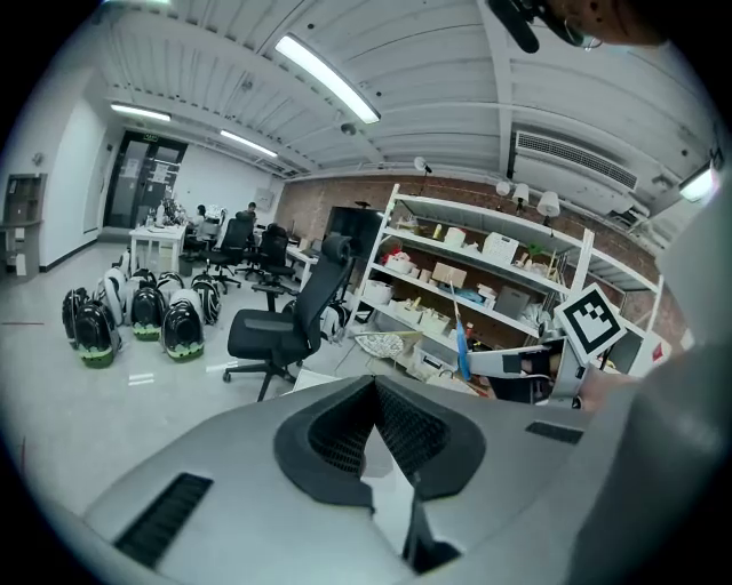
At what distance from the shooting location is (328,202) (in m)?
3.280

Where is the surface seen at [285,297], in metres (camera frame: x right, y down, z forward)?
(-1.327, 0.091, 2.606)

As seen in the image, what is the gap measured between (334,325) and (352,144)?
292.3cm

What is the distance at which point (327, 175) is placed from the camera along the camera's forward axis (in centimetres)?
322.6

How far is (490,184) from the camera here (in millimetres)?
1721

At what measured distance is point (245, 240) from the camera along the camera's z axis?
217.0 cm

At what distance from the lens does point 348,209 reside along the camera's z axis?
2.364 meters

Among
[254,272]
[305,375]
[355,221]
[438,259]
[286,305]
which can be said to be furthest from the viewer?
[254,272]

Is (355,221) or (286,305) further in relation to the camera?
(355,221)

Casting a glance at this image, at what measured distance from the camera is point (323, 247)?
115.6 centimetres

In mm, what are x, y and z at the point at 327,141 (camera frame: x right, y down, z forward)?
(-716, -2656, 2426)

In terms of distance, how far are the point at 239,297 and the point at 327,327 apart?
4.406 feet

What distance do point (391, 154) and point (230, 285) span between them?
334.6 centimetres

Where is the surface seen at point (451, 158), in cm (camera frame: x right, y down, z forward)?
(119.3, -193.7, 199.1)

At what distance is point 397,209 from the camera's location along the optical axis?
236.5 centimetres

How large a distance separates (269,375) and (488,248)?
76.84 inches

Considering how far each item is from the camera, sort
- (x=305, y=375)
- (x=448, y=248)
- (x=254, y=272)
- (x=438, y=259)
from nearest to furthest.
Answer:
(x=305, y=375)
(x=448, y=248)
(x=438, y=259)
(x=254, y=272)

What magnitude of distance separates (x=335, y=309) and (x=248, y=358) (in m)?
1.288

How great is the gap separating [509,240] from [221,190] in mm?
5441

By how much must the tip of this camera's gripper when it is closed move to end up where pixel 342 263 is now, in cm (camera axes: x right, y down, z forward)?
(-15.8, -21.9, 87.5)

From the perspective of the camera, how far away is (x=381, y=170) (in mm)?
2467

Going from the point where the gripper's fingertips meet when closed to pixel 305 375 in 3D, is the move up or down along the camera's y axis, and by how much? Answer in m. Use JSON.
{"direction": "down", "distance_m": 0.181}

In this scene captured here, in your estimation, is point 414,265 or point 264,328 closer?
point 264,328

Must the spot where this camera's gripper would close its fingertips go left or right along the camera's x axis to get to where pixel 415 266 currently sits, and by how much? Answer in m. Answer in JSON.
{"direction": "right", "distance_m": 0.492}

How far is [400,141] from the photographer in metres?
2.022

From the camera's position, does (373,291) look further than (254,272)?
No

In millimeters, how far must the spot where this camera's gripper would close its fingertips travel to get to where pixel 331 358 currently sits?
1702
